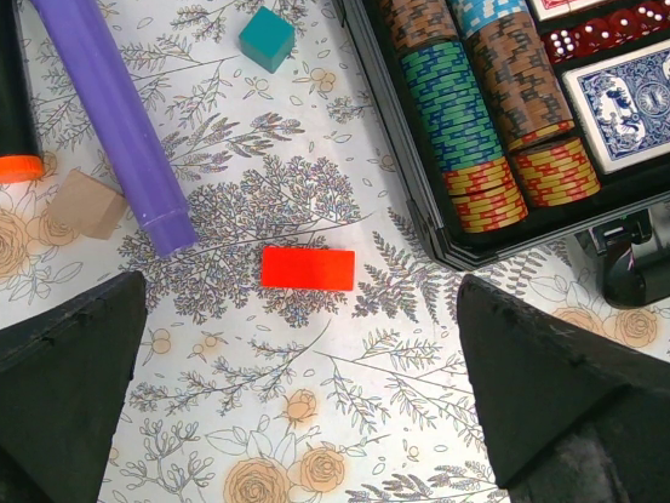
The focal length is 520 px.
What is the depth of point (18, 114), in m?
0.307
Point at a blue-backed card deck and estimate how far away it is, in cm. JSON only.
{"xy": [651, 101], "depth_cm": 31.1}
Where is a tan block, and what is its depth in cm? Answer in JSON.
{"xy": [85, 205], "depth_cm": 29.5}
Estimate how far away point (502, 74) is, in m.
0.297
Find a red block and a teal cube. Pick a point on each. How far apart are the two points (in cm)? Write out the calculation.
Red block: pixel (307, 268), depth ≈ 30.7 cm
Teal cube: pixel (267, 38), depth ≈ 31.3 cm
Difference across the image ≈ 14.0 cm
Depth difference = 31.3 - 30.7 = 0.6 cm
Straight-line distance = sqrt(difference across the image^2 + depth difference^2) = sqrt(14.0^2 + 0.6^2) = 14.0 cm
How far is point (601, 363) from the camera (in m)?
0.082
